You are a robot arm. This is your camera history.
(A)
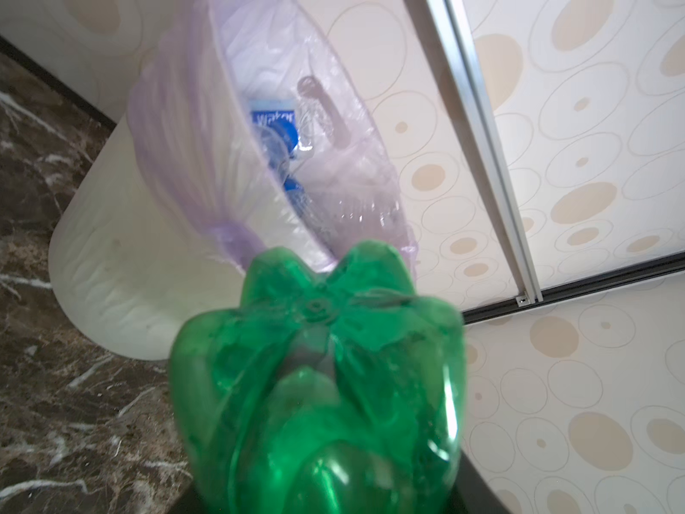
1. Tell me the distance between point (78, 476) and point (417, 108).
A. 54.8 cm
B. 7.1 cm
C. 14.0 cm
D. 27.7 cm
A. 54.8 cm
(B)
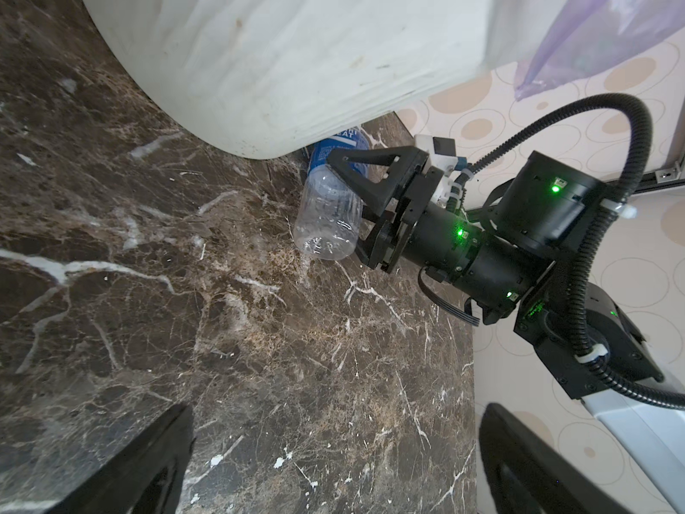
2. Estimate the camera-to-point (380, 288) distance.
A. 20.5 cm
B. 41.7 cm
B. 41.7 cm
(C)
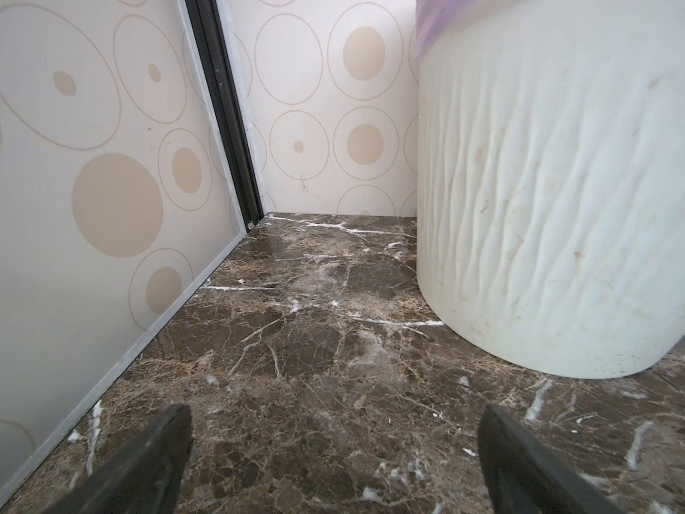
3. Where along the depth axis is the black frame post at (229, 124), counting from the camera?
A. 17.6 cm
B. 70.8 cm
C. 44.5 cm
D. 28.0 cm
C. 44.5 cm
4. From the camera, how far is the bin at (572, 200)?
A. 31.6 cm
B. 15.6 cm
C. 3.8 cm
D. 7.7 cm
B. 15.6 cm
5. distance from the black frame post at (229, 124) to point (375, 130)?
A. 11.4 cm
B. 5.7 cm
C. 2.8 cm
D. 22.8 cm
D. 22.8 cm
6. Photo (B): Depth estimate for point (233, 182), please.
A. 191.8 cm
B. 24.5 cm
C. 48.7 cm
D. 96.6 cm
B. 24.5 cm
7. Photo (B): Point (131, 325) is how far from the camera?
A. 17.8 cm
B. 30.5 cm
A. 17.8 cm
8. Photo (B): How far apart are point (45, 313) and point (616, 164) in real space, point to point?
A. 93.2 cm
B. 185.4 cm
A. 93.2 cm
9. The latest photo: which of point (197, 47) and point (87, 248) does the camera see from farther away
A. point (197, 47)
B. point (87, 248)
A. point (197, 47)
